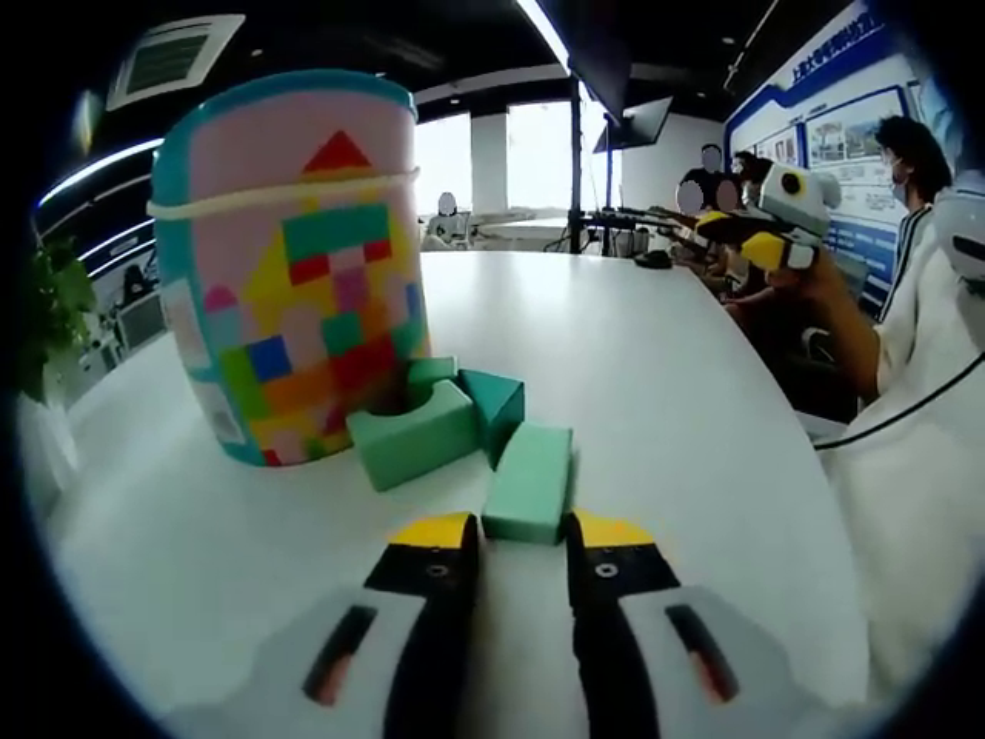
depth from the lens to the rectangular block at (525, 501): about 119 mm
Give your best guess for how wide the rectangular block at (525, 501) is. about 29 mm
